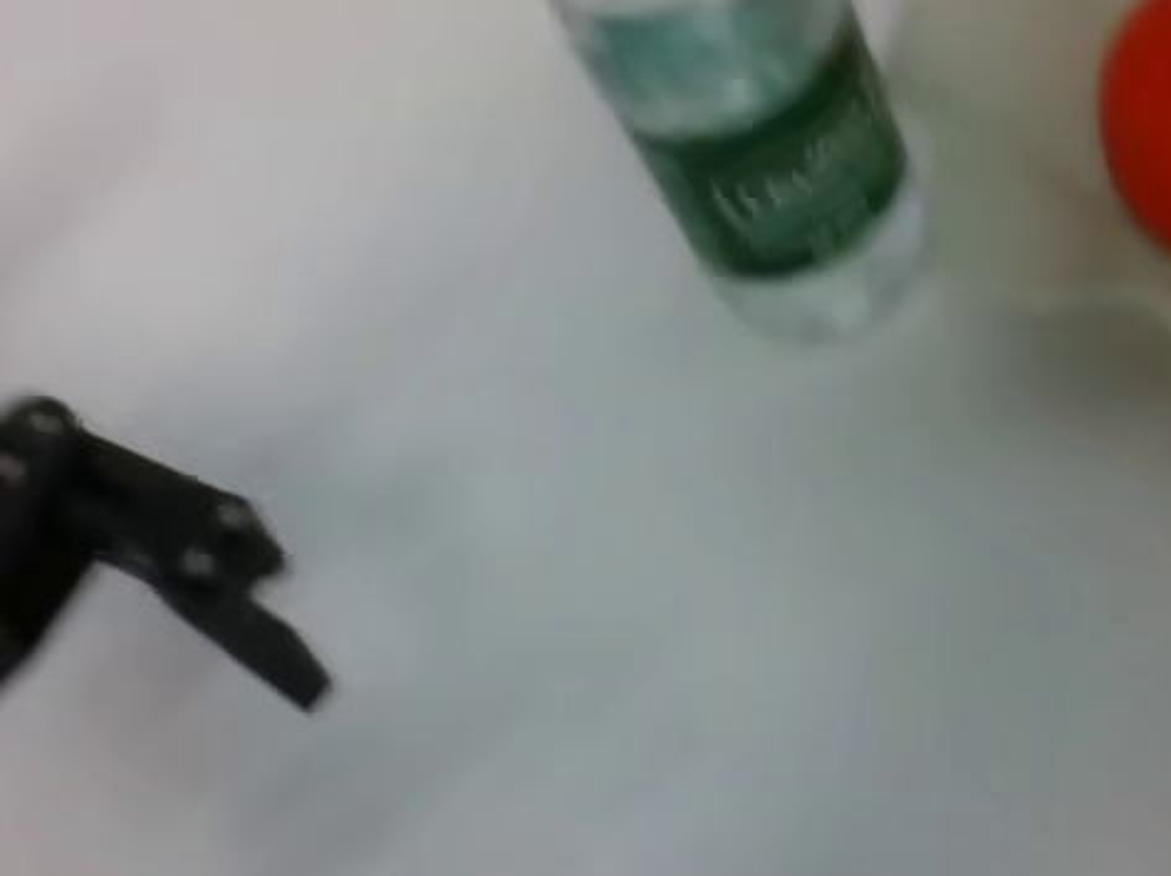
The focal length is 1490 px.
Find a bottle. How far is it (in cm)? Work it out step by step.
Position in the image: (776, 152)
Edges: (661, 193), (875, 64)
Span in pixels = sqrt((875 - 661)^2 + (193 - 64)^2) = 250 px
Real span: about 5.7 cm
Distance from the camera = focal length * real span / span in pixels = 1490 * 5.7 / 250 = 34.0 cm
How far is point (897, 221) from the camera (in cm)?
37.2
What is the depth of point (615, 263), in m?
0.44
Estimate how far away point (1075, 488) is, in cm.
34.5
